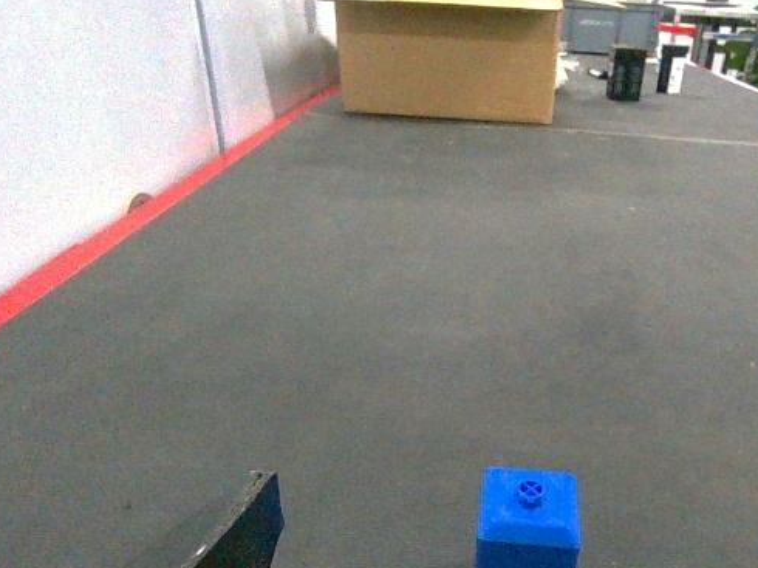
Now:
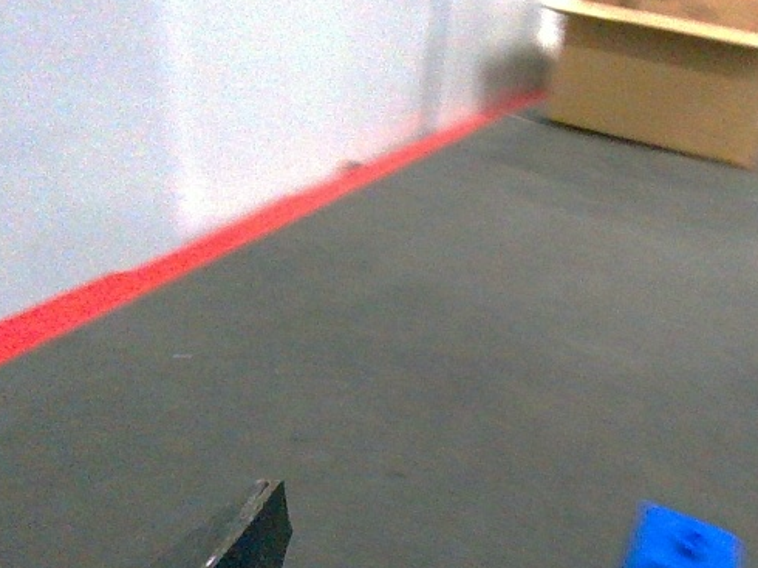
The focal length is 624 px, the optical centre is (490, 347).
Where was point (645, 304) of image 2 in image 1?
[472, 274]
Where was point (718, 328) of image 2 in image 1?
[543, 282]
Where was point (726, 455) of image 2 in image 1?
[568, 400]
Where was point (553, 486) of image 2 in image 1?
[408, 475]
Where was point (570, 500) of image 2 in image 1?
[427, 484]
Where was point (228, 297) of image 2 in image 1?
[16, 372]
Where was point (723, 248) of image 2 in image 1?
[537, 205]
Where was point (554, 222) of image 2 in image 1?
[369, 213]
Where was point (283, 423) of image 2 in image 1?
[107, 490]
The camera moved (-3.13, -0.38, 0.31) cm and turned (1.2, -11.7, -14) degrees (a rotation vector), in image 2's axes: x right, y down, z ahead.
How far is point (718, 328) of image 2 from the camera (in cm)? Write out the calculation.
Same point in image 1: (543, 282)
Lens distortion: small
Without the rotation = (543, 282) rotated by (-1.2, 11.7, 14) degrees = (687, 324)
Parallax in x = 687 - 718 = -31 px
Pixels from centre = 687 - 490 = 197 px
Depth = (focal length * move right - pixels from centre * move ahead) / parallax = (624 * (-3.13) - 197 * 0.31) / (-31) = (-1953.12 - 61.07) / (-31) = -2014.19 / (-31) = 65.0 cm
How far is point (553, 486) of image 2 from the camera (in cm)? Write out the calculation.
Same point in image 1: (408, 475)
Lens distortion: small
Without the rotation = (408, 475) rotated by (-1.2, 11.7, 14) degrees = (505, 479)
Parallax in x = 505 - 553 = -48 px
Pixels from centre = 505 - 490 = 15 px
Depth = (focal length * move right - pixels from centre * move ahead) / parallax = (624 * (-3.13) - 15 * 0.31) / (-48) = (-1953.12 - 4.65) / (-48) = -1957.77 / (-48) = 40.8 cm
